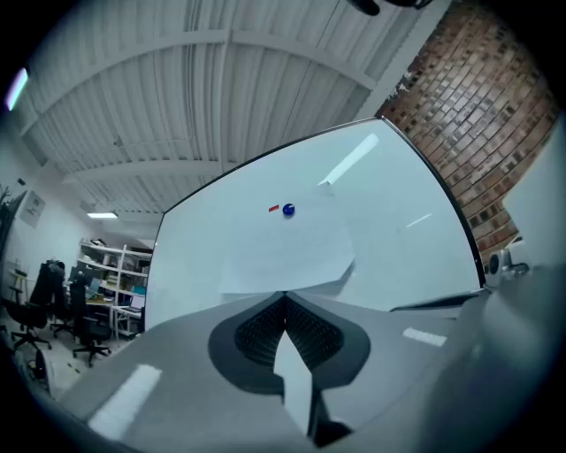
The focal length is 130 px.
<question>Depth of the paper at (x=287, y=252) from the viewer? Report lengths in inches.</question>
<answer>~12 inches</answer>
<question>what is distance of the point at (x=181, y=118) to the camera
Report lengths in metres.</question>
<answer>~1.35 metres</answer>
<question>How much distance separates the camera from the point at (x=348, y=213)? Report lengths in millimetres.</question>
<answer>~275 millimetres</answer>
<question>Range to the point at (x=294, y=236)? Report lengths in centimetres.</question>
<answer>~31 centimetres</answer>
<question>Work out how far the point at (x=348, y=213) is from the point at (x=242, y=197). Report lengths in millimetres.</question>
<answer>~339 millimetres</answer>
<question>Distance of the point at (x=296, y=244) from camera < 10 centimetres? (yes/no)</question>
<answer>No</answer>
